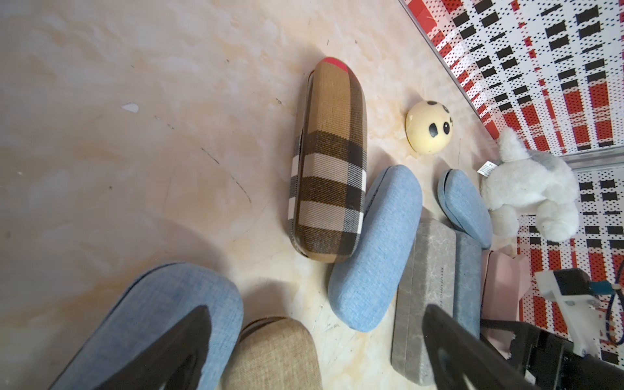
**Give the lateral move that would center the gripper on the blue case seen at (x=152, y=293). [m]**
0.074 metres left, approximately.

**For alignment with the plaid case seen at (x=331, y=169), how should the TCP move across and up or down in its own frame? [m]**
Shift 0.012 metres right and 0.030 metres up.

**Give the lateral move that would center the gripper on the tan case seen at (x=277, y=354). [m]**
0.022 metres left, approximately.

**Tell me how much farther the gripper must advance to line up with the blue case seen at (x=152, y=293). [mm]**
Still 8 millimetres.

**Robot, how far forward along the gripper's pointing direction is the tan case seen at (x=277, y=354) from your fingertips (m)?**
Around 0.012 metres forward.

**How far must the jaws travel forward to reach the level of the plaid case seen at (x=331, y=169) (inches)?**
It's 3.4 inches.

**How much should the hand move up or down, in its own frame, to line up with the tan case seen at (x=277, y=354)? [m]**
It's 0.049 metres down.

